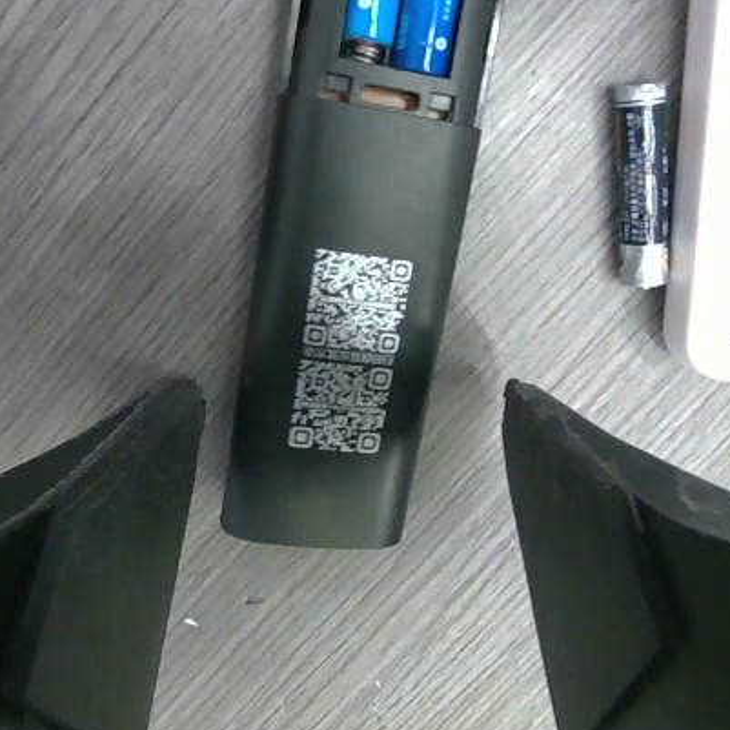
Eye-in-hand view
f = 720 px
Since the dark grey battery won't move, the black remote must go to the right in the image to meet it.
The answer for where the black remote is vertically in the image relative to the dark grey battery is down.
